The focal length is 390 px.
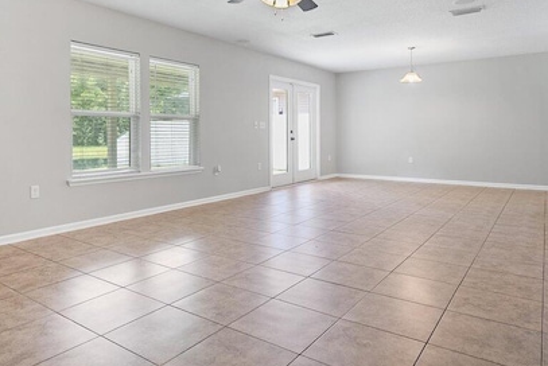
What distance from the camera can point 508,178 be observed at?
7.69 m

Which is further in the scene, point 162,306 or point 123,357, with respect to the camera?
point 162,306

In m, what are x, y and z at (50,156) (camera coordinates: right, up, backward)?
(-2.40, 0.29, -4.03)

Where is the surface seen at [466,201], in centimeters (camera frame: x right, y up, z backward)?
(296, -26, -617)

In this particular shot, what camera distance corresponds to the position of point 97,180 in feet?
14.7

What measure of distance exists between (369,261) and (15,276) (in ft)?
9.05

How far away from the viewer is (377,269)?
121 inches

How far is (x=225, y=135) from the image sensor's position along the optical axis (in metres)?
6.27

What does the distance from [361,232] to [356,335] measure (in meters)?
2.23

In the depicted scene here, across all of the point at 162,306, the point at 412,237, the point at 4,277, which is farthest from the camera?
the point at 412,237

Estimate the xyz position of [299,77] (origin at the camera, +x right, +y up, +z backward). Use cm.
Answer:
(52, 224, -805)

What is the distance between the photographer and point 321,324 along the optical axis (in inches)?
87.0

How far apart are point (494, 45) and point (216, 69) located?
4691mm

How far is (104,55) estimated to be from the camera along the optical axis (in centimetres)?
457

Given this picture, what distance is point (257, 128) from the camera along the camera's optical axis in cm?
694

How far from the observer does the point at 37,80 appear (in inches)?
151

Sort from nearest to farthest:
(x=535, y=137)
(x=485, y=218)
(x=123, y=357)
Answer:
1. (x=123, y=357)
2. (x=485, y=218)
3. (x=535, y=137)

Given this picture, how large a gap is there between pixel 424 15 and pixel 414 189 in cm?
356

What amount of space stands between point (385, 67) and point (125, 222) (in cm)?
661

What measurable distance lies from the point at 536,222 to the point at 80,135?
5415 mm

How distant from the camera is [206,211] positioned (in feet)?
17.6

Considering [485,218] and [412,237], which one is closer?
[412,237]

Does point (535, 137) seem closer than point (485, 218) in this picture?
No
